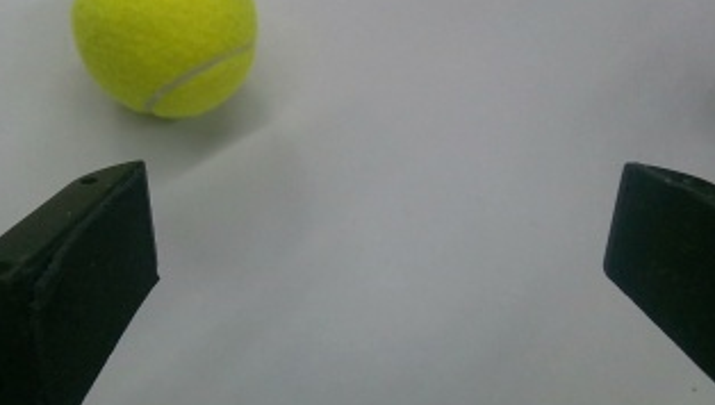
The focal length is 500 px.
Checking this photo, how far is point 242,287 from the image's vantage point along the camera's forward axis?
18.4 centimetres

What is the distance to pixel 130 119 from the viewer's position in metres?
0.197

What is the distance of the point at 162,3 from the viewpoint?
14.7cm

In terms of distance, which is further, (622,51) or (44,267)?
(622,51)

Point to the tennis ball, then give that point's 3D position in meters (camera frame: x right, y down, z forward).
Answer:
(165,21), at (-0.060, -0.056, 0.148)

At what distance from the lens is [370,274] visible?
20.0cm

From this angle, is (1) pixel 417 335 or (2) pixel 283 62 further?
(2) pixel 283 62

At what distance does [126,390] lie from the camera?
0.529 feet

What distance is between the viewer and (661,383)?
217 mm

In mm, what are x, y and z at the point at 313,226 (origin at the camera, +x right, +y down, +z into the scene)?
(-18, 10, 201)

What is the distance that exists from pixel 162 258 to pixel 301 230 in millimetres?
54

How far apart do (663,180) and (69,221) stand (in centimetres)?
9.5

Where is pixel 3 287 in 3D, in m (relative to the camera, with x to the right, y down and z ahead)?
(-0.042, 0.010, 0.057)

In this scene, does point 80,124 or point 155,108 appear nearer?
point 155,108

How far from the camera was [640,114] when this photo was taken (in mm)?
279

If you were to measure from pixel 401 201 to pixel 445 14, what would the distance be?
4.66 inches

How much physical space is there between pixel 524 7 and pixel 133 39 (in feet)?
0.746

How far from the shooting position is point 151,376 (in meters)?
0.165
